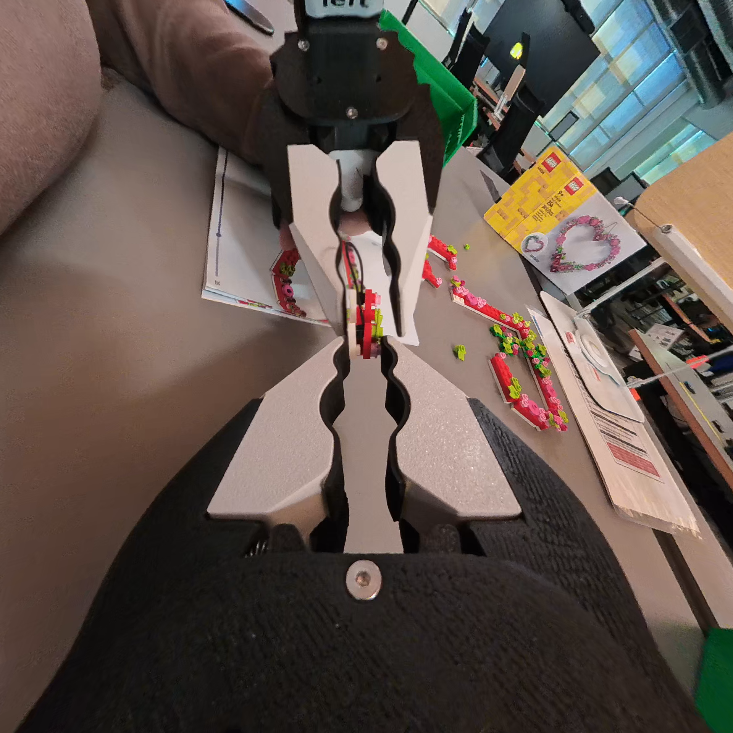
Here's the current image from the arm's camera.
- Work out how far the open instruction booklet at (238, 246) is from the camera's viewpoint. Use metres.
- The depth is 0.211 metres.
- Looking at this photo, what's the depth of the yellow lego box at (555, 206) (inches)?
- Roughly 20.6 inches from the viewpoint.
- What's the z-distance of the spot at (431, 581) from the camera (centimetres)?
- I'd estimate 5.0 centimetres.
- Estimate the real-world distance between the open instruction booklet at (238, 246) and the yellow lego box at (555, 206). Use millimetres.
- I'd say 548 millimetres.
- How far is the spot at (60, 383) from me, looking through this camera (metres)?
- Roughly 0.125 metres.
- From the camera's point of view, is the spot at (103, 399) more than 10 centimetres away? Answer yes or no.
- Yes.
